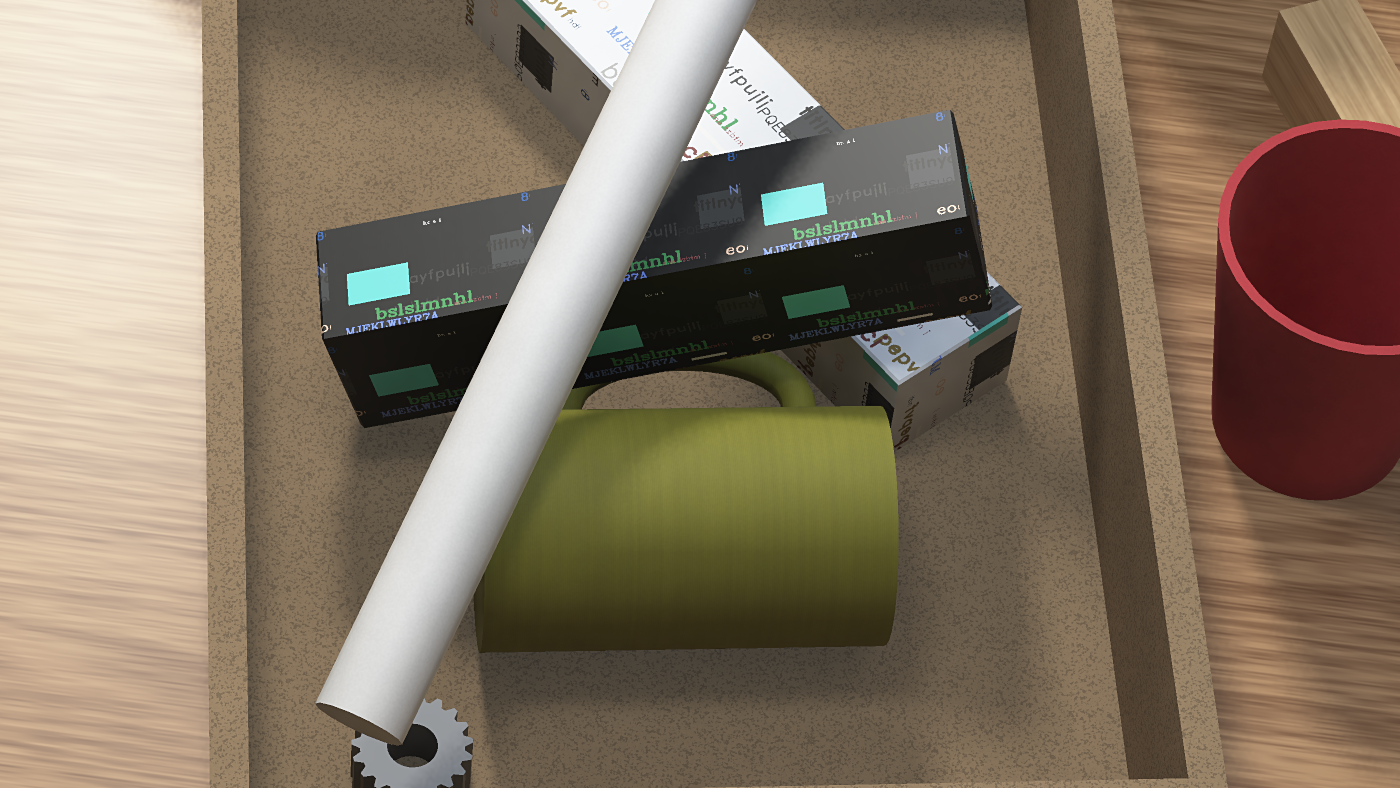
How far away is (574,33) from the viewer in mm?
1439

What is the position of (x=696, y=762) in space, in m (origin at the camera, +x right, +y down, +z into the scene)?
(-0.001, 0.100, 1.342)

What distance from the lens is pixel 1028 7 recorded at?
150.0cm

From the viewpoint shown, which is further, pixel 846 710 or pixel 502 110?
pixel 502 110

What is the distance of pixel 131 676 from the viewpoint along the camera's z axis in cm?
134.8

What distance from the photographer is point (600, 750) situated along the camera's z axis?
1.342 metres

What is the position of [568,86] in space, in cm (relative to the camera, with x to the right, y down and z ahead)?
(-3.9, -9.0, 145.0)

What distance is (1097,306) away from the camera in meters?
1.389

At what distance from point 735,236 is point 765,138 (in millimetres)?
93

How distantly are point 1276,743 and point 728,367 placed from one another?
185 millimetres

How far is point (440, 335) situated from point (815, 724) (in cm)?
14.8

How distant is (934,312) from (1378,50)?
0.194 meters

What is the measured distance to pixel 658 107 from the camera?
4.308 feet

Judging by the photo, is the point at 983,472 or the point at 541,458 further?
the point at 983,472

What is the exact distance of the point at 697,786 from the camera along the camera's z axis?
4.390 ft

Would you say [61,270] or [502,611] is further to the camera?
[61,270]

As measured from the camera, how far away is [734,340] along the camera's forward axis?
1360 millimetres
